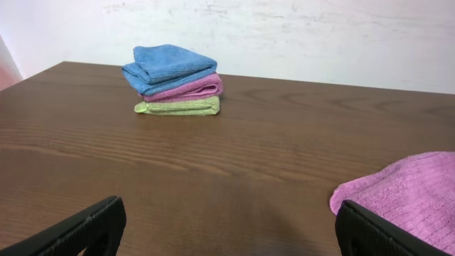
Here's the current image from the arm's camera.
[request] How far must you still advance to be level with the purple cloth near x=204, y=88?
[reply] 14.5 inches
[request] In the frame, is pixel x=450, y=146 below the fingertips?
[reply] no
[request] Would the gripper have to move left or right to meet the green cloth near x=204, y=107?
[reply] left
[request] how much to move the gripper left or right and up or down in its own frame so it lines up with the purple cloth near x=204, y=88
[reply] 1.9 inches to the left, then 2.2 inches down
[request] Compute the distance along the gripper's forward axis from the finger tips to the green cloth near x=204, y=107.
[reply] 13.2 inches
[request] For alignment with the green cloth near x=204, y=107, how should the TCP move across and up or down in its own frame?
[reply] 1.8 inches to the left, then 3.2 inches down
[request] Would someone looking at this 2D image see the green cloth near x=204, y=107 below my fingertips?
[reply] no
